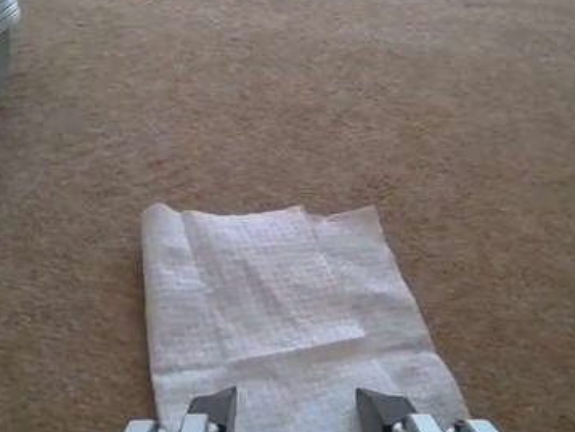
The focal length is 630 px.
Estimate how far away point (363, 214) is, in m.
0.322
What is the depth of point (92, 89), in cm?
40.0
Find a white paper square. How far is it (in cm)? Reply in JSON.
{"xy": [283, 315], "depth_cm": 26.5}
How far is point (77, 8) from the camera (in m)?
0.488
